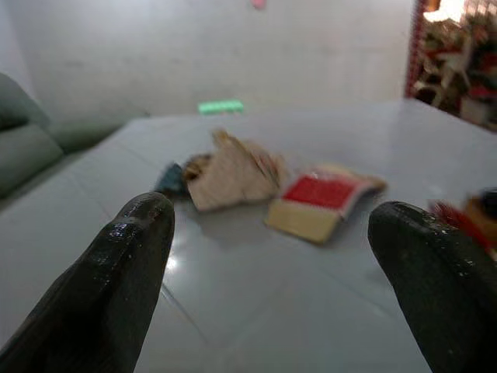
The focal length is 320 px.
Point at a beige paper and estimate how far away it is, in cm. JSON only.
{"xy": [234, 166], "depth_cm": 36.1}
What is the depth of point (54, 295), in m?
0.062
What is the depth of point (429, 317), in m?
0.075
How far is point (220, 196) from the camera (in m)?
0.354
